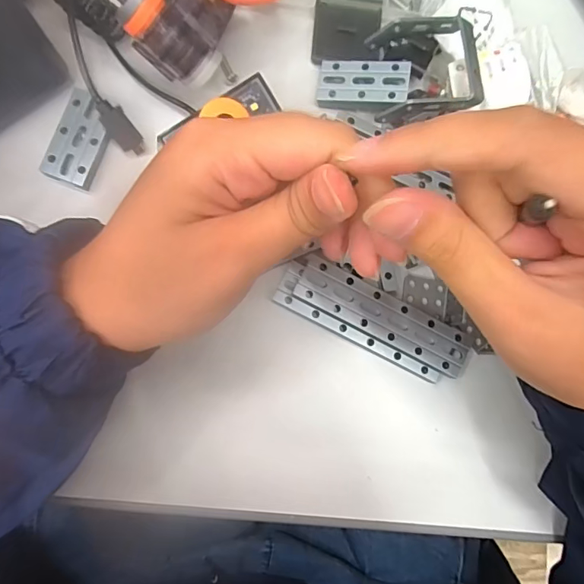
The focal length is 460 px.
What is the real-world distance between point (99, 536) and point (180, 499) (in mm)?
181

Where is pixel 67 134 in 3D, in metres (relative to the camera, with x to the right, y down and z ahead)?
(-0.115, -0.081, 0.236)

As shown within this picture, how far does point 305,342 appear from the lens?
245 millimetres

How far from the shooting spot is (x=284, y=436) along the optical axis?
9.41 inches

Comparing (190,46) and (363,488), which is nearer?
(190,46)

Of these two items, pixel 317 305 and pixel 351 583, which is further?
pixel 351 583

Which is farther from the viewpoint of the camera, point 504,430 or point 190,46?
point 504,430

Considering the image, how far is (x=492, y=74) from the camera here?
0.242 m

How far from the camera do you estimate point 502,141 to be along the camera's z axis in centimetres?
11.0

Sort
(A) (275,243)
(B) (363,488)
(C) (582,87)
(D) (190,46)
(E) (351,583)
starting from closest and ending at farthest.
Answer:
(A) (275,243)
(D) (190,46)
(B) (363,488)
(C) (582,87)
(E) (351,583)

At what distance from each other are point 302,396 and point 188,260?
0.126 metres

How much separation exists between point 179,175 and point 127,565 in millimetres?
326

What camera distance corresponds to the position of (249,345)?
9.56 inches

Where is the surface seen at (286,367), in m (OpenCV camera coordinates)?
(-0.003, 0.040, 0.243)

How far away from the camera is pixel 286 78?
261 mm

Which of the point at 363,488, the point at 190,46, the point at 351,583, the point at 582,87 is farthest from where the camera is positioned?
the point at 351,583

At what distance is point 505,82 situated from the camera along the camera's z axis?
242 millimetres

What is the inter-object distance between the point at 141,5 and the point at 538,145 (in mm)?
177

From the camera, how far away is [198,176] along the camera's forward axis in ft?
0.449

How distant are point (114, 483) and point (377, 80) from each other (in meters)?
0.242

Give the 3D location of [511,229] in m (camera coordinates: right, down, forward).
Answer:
(0.067, -0.019, 0.142)

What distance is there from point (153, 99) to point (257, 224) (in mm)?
154

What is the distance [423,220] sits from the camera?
0.438 feet
